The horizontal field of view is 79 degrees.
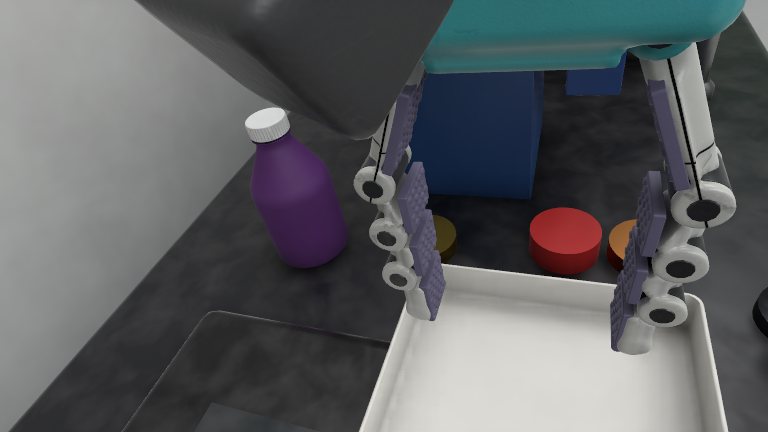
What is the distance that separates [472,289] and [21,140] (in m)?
0.96

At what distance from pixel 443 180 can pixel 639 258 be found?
0.44 m

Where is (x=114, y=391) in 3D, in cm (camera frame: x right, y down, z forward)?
(-27.3, 17.8, 46.8)

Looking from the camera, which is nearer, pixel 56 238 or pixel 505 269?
pixel 505 269

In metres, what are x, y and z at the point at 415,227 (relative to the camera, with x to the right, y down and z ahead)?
(0.012, 0.004, 0.172)

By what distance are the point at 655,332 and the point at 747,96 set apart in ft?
1.57

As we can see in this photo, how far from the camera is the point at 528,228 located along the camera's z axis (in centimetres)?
53.3

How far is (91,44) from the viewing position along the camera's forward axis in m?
1.03

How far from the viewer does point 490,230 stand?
1.779 feet

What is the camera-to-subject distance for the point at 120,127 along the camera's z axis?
111.8 centimetres

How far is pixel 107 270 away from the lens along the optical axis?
111.5cm

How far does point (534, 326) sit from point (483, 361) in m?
0.06

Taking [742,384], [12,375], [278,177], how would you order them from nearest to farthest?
1. [742,384]
2. [278,177]
3. [12,375]

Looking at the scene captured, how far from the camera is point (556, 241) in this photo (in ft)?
1.54

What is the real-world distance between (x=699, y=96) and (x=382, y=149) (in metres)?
0.09

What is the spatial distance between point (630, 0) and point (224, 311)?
18.68 inches

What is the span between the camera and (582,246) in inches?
18.10

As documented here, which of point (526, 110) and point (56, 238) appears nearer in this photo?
point (526, 110)

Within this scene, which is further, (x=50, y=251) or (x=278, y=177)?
(x=50, y=251)

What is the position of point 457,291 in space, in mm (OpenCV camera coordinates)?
(68, 70, 431)

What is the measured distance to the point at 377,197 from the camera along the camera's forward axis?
6.39 inches

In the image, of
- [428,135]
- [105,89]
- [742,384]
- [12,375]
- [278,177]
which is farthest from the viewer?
[105,89]

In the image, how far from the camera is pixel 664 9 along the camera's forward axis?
0.282 feet
